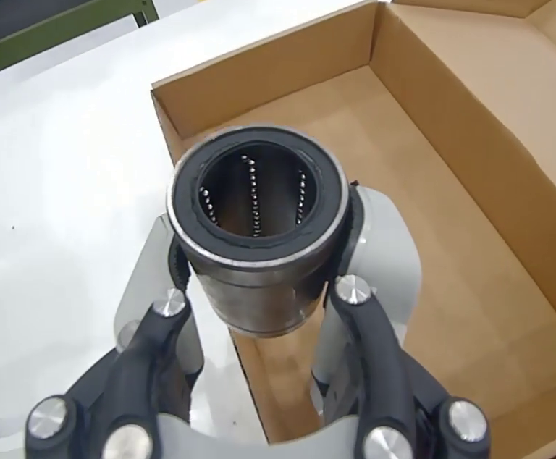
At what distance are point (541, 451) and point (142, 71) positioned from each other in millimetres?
449

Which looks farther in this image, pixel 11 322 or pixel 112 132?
pixel 112 132

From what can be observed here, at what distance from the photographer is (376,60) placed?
31.8cm

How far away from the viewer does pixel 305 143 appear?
0.367 feet

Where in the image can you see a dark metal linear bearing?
(255, 223)

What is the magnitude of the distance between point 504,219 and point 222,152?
227mm

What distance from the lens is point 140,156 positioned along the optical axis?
32.9 cm

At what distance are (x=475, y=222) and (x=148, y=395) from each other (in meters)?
0.263

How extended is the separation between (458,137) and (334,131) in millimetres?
102

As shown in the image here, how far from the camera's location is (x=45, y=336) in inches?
10.63

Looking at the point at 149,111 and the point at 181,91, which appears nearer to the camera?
the point at 181,91

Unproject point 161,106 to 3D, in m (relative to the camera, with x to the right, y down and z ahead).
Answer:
(-0.100, -0.103, 0.282)

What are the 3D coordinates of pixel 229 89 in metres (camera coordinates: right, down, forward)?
(-0.046, -0.124, 0.298)

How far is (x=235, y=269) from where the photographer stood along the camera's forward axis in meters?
0.093

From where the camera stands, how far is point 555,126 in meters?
0.234

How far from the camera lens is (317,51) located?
0.299m

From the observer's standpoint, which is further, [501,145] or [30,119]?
[30,119]

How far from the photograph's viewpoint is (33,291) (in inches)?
11.29
